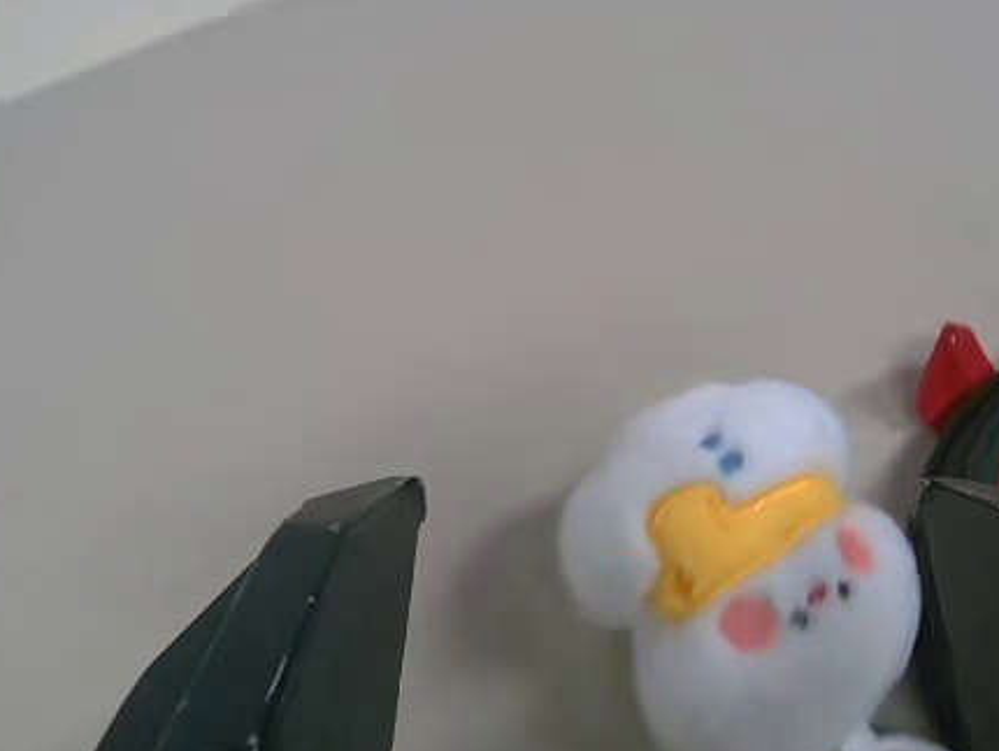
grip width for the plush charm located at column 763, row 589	4.8 centimetres.
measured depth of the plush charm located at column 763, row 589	14.8 centimetres.
